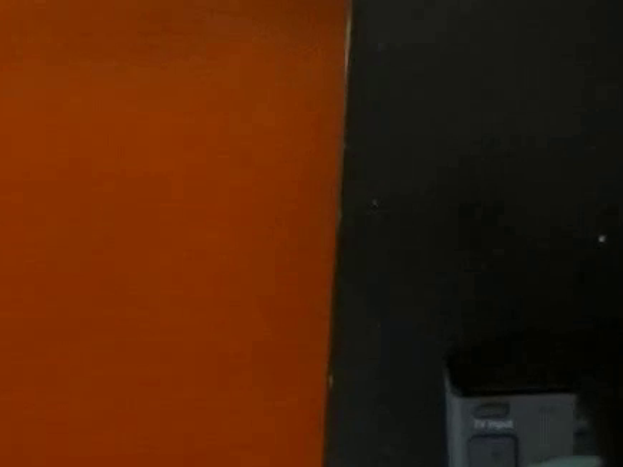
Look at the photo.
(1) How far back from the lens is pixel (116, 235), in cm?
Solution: 72.0
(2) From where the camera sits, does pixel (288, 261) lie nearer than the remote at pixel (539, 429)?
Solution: no
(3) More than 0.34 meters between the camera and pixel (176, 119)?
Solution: yes
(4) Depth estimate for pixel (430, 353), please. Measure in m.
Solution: 0.249
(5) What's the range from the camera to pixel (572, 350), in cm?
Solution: 24.0
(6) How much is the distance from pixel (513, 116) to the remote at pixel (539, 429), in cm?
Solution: 7.4
